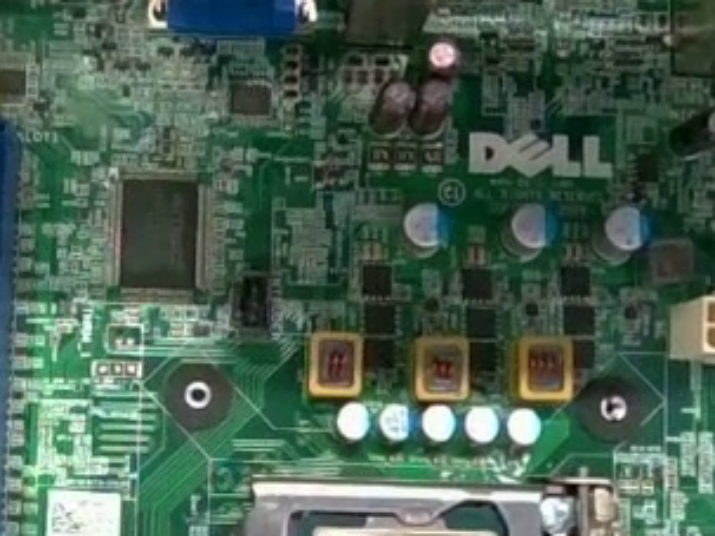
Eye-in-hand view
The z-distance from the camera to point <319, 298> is 0.172 meters.
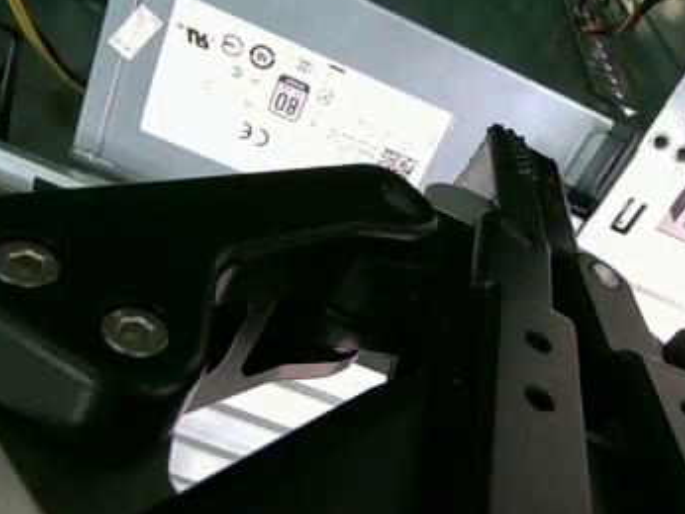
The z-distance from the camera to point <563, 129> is 0.207 meters.
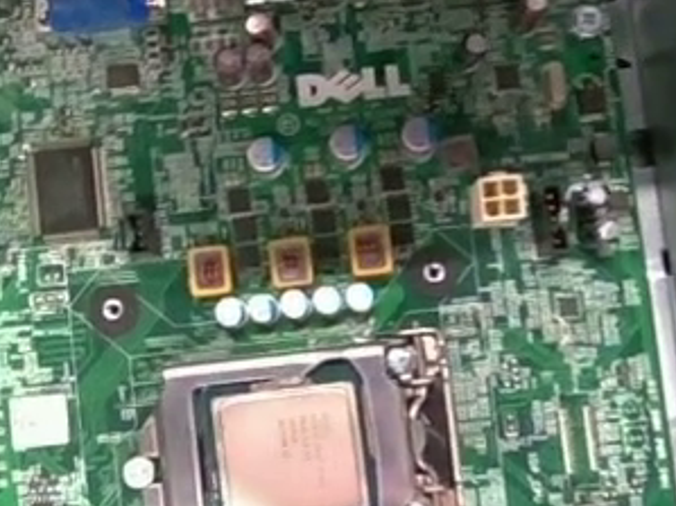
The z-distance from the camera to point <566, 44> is 0.217 meters.
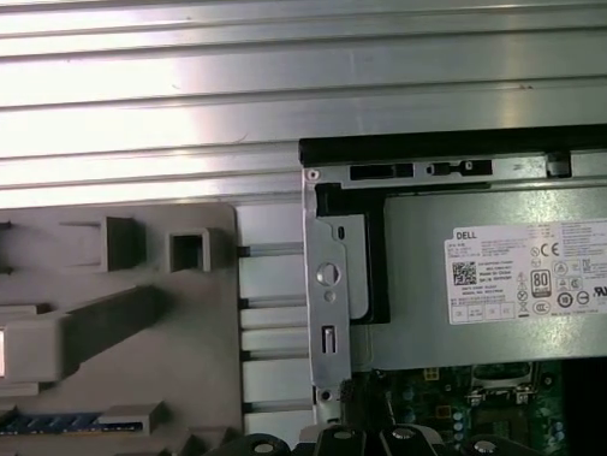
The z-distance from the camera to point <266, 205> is 0.370 meters.
